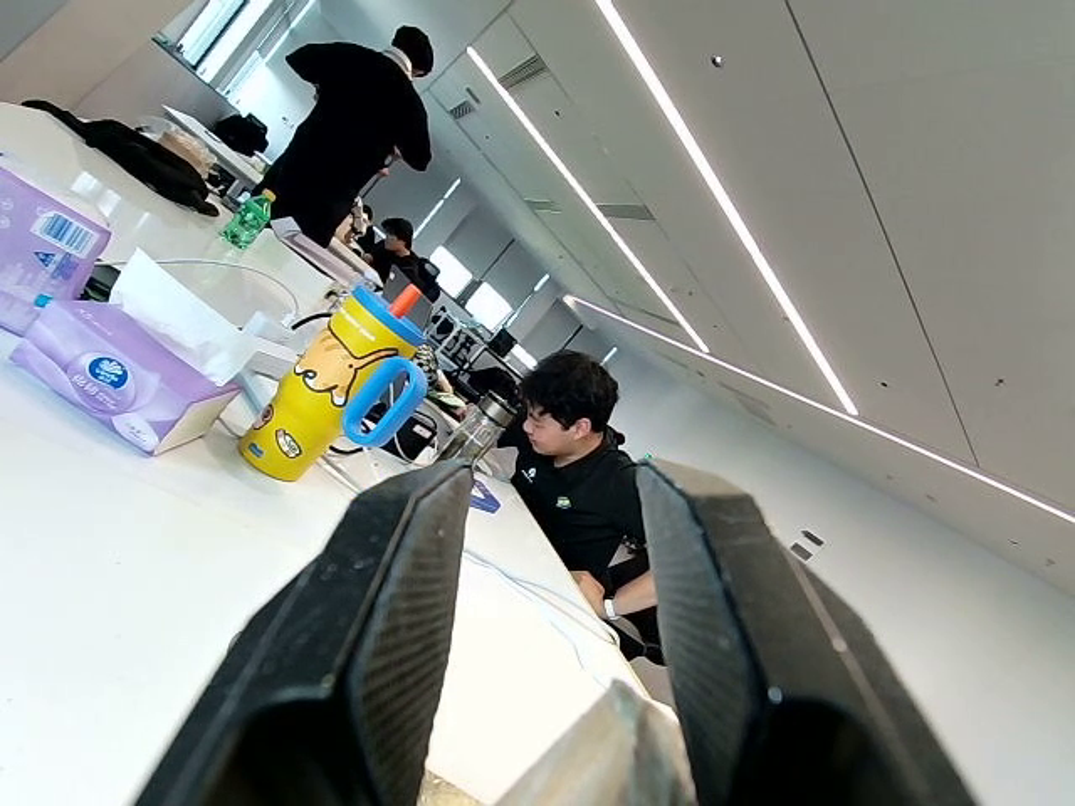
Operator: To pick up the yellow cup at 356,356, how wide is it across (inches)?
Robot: Approximately 3.9in.
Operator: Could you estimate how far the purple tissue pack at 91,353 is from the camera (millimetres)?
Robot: Approximately 345mm.
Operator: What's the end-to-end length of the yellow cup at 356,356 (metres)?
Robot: Approximately 0.180m.
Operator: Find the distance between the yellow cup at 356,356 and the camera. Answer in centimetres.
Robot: Approximately 42.5cm.
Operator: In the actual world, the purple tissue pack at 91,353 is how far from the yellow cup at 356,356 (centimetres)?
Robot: Approximately 17.0cm.
